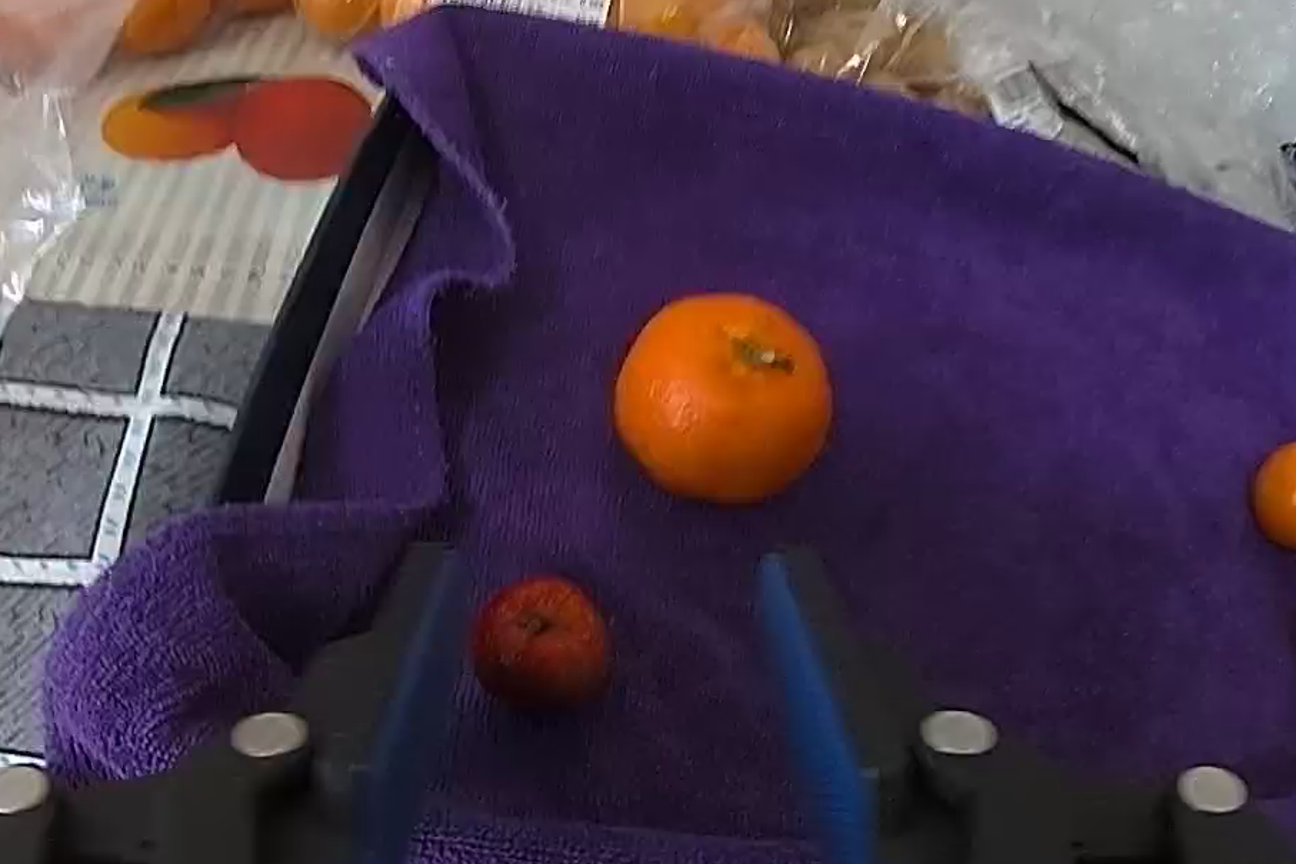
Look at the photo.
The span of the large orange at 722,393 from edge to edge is 0.042 meters.
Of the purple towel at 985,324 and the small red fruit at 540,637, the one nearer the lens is the small red fruit.
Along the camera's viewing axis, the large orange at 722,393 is 0.158 meters out.
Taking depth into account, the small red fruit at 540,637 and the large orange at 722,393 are 0.054 meters apart.
